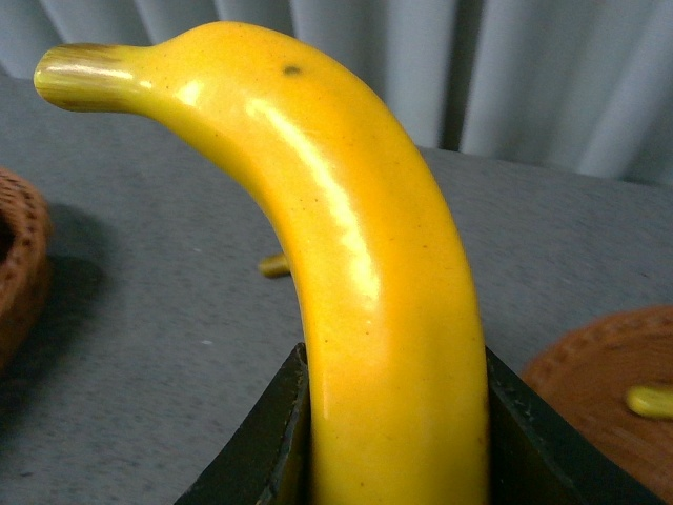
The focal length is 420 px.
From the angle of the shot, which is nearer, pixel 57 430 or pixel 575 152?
pixel 57 430

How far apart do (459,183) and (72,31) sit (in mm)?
485

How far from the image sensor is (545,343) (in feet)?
0.93

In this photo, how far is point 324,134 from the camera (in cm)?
7.8

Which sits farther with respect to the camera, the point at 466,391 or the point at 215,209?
the point at 215,209

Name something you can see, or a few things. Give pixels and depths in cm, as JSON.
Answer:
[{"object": "yellow banana", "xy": [368, 242], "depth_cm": 7.4}]

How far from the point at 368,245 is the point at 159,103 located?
0.192 feet

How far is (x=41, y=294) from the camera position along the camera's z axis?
0.33 m

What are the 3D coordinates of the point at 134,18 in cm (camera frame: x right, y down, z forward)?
(-23.8, -28.0, 48.6)

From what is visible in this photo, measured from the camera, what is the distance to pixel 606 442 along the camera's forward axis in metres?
0.23

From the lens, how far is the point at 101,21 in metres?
0.48

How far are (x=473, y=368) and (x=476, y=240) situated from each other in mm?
295

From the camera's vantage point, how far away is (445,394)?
0.231 ft

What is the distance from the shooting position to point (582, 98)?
0.38 metres

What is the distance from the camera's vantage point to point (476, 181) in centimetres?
40.0

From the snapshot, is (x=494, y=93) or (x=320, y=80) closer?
(x=320, y=80)

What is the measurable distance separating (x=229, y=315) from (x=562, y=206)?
0.985ft

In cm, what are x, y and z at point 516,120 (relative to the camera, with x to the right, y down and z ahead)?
(17.8, -13.6, 41.2)
